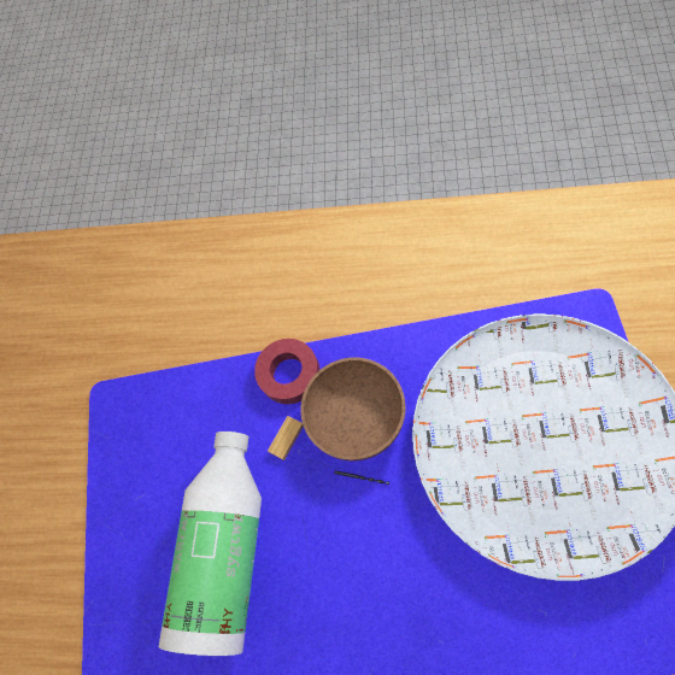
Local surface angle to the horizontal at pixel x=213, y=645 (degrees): 36 degrees
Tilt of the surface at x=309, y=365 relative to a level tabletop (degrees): 0 degrees
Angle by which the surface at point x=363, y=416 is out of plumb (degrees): 90 degrees
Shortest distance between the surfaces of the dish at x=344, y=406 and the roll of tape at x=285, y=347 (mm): 5 millimeters
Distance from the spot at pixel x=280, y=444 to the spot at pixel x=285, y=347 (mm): 94 millimeters
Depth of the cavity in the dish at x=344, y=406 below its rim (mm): 32 millimeters
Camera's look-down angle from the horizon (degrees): 66 degrees
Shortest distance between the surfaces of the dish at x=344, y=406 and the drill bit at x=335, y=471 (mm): 16 millimeters
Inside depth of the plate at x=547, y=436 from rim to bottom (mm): 21 millimeters
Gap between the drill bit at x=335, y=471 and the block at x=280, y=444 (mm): 48 millimeters
